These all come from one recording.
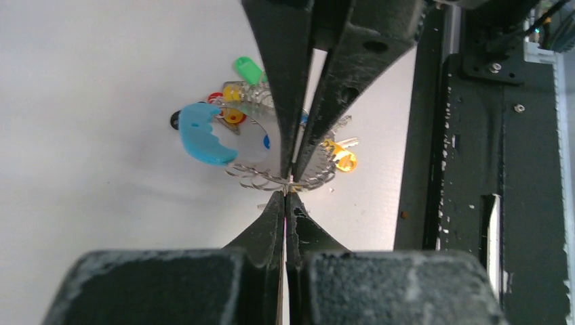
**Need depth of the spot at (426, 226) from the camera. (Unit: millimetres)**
302

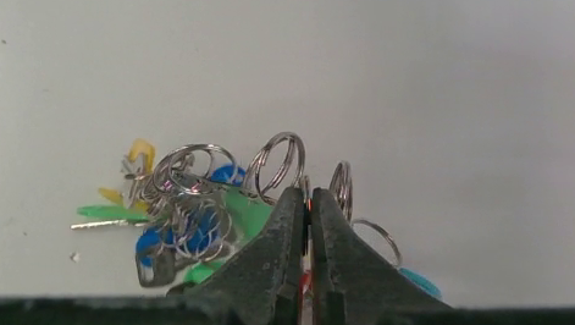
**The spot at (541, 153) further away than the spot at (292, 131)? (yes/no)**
Yes.

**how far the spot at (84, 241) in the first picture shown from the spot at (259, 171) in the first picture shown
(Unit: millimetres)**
221

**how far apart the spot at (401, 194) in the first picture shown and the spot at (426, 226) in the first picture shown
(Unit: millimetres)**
40

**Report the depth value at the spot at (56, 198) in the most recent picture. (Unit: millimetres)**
296

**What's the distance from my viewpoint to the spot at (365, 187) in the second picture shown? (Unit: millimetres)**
351

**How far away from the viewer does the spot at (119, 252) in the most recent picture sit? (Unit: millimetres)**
300

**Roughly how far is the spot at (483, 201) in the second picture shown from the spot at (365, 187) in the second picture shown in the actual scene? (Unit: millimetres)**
93

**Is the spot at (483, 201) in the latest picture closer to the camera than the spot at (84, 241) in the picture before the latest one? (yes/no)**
No.

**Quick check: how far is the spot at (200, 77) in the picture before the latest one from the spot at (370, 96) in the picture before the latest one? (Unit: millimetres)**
202

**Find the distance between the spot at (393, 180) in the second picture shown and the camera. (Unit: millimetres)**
358

